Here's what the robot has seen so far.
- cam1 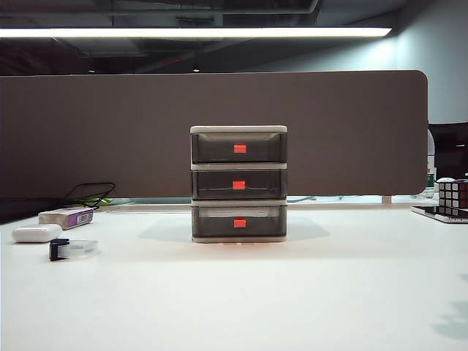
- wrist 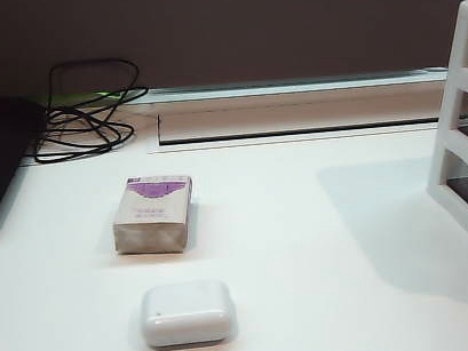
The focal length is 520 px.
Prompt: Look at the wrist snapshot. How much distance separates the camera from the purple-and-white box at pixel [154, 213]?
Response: 38.6 centimetres.

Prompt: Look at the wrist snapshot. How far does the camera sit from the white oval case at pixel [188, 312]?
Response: Maybe 30.1 centimetres.

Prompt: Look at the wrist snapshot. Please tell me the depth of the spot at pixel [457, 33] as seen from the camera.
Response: Close to 38.5 centimetres.

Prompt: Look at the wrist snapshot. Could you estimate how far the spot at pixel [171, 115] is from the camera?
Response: Somewhere near 64.0 centimetres.

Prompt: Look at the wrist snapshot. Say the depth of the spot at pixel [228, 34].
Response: Approximately 63.3 centimetres.

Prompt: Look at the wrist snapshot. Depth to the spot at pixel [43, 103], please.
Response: Looks like 64.3 centimetres.

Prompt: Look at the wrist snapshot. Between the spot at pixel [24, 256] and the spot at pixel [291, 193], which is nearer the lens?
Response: the spot at pixel [24, 256]

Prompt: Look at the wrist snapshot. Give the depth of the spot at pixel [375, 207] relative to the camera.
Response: Estimated at 43.7 centimetres.

